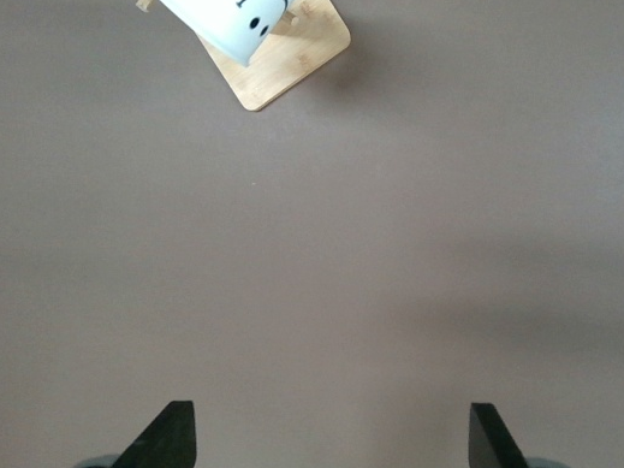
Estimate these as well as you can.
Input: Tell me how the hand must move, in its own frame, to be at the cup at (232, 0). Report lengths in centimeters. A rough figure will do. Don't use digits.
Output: Eight centimetres to the left; twenty-two centimetres up; seventeen centimetres forward.
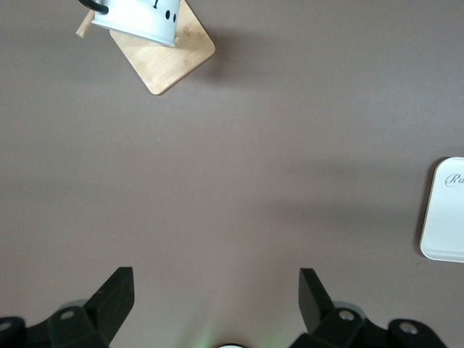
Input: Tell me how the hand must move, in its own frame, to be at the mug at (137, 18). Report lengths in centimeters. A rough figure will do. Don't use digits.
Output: Nine centimetres to the left; twenty-two centimetres up; sixteen centimetres forward.
